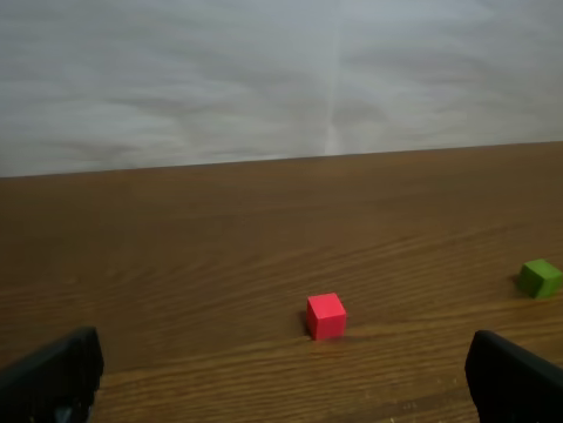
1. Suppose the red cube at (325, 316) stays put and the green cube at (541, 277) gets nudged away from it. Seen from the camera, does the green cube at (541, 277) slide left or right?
right
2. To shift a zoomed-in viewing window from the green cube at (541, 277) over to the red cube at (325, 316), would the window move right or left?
left
